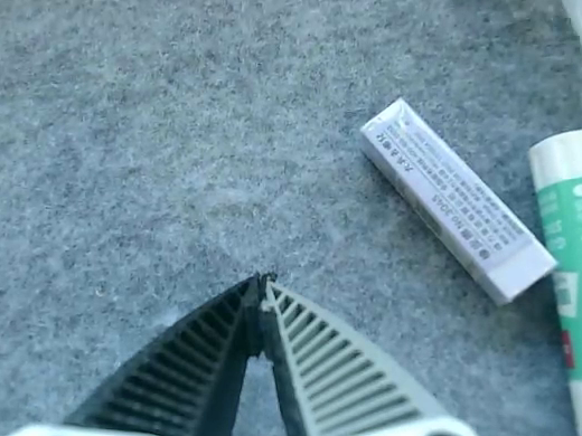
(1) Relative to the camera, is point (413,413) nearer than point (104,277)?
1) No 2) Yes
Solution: 2) Yes
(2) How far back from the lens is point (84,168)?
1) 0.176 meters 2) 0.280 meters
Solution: 1) 0.176 meters
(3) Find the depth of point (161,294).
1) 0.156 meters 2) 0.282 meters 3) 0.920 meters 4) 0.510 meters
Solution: 1) 0.156 meters
